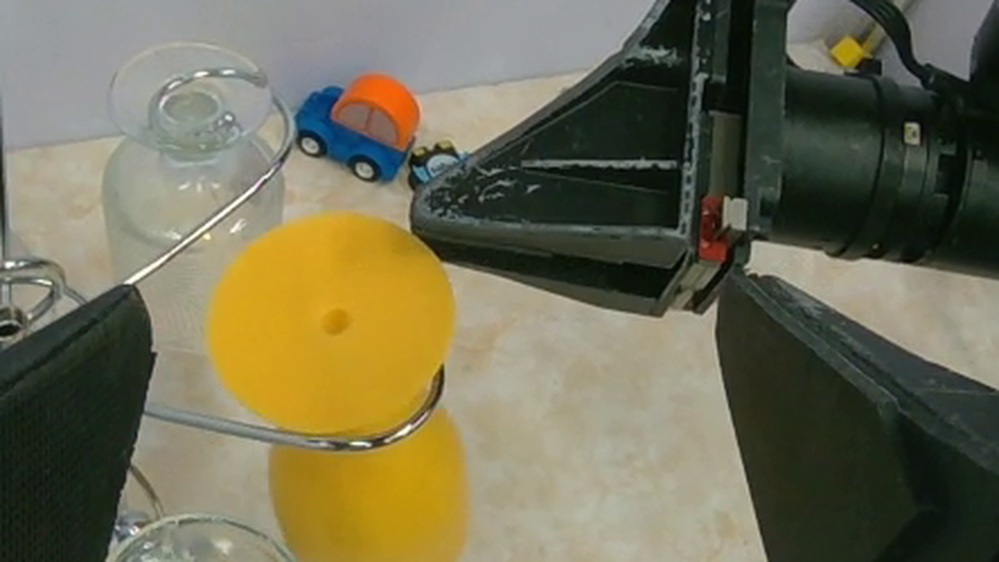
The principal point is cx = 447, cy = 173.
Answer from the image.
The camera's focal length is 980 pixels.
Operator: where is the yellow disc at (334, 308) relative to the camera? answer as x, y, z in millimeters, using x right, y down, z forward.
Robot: (-34, 41, 297)
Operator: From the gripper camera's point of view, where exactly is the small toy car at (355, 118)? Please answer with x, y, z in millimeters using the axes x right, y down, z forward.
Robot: (-71, -43, 760)
